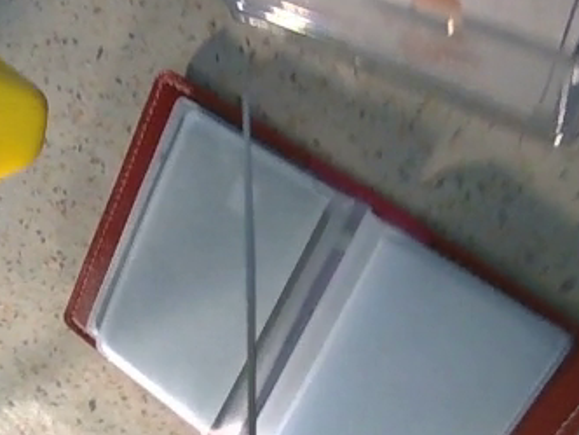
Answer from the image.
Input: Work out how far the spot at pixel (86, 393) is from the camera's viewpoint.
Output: about 25.9 centimeters
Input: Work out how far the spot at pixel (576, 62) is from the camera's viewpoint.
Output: about 15.5 centimeters
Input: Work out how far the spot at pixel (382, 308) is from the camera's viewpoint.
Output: about 19.0 centimeters
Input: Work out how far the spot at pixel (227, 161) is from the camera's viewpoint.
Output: about 20.9 centimeters
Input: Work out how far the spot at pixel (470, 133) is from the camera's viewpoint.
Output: about 18.4 centimeters
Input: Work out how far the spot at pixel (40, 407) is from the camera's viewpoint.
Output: about 27.2 centimeters
